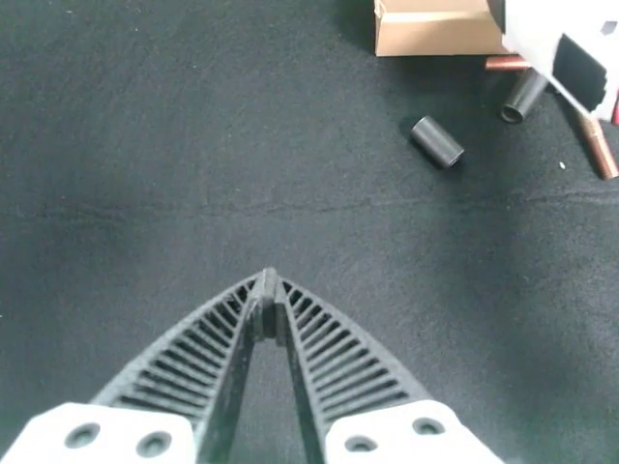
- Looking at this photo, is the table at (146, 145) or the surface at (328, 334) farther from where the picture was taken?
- the table at (146, 145)
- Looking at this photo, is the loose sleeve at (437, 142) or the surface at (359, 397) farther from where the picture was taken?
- the loose sleeve at (437, 142)
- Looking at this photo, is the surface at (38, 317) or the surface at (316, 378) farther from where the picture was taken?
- the surface at (38, 317)
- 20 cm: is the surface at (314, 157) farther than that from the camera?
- yes
